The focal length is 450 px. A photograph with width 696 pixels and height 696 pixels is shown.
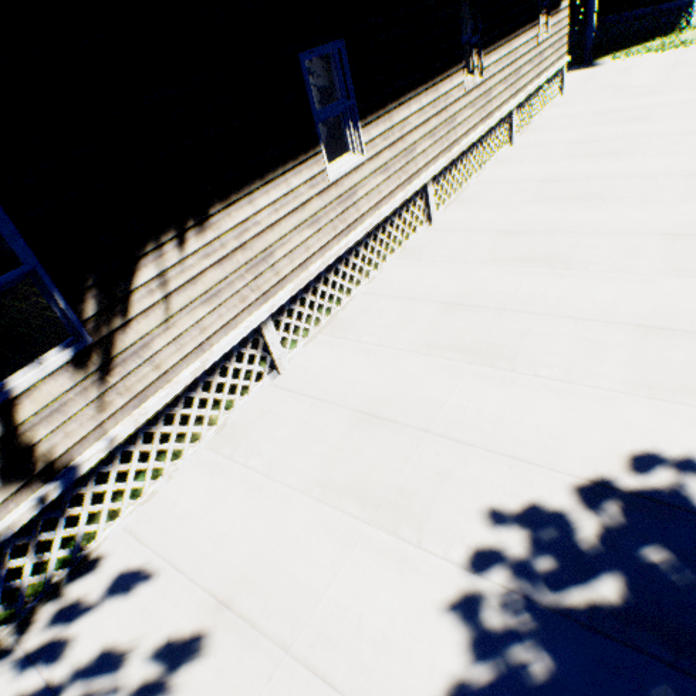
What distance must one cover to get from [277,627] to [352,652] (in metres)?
0.67

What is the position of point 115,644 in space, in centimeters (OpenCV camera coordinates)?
(-204, 259, 383)

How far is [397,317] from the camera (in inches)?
277

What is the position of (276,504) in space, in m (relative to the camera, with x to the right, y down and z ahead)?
(-0.76, 1.64, 4.67)

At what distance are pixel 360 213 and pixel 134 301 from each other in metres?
4.08

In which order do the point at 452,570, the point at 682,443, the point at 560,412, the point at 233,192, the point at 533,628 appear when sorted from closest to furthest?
the point at 533,628 < the point at 452,570 < the point at 682,443 < the point at 560,412 < the point at 233,192

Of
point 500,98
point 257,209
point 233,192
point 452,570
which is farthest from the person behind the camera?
point 500,98

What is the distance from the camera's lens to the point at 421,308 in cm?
707

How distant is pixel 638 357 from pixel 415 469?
9.43 feet

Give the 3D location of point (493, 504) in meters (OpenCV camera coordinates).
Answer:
(1.31, 1.43, 4.14)

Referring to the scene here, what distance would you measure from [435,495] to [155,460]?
352cm

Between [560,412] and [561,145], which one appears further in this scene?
[561,145]

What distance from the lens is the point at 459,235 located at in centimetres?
887

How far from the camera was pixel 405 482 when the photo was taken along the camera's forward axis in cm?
455

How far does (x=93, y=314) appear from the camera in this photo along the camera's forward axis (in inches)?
165

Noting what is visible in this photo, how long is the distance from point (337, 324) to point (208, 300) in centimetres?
250

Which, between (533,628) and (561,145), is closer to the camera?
(533,628)

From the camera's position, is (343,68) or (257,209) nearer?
(257,209)

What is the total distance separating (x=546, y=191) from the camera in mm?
9597

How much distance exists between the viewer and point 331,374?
246 inches

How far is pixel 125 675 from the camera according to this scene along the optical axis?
3.61 metres

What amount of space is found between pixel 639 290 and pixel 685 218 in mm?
2312

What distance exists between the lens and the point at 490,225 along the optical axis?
8902 mm
